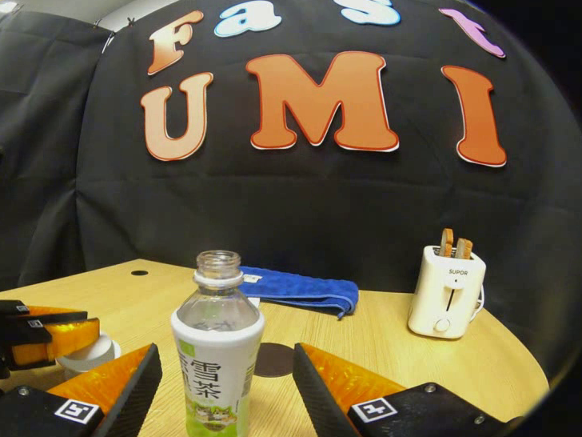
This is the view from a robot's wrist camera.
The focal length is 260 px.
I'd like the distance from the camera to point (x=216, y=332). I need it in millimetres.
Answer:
114 millimeters
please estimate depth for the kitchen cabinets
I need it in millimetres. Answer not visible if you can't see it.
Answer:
not visible
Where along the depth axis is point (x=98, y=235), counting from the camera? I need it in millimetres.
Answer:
711 millimeters
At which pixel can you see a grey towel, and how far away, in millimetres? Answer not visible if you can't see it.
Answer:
not visible
